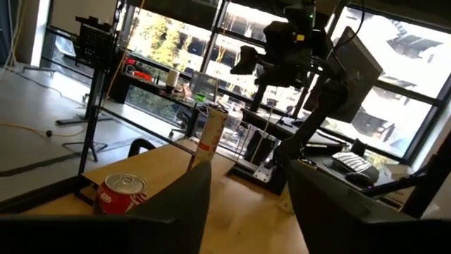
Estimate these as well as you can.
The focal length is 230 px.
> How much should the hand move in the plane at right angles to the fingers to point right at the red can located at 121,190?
Jog 0.146 metres to the left and 0.117 metres down.
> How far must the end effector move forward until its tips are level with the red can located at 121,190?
Estimated 0.149 metres.
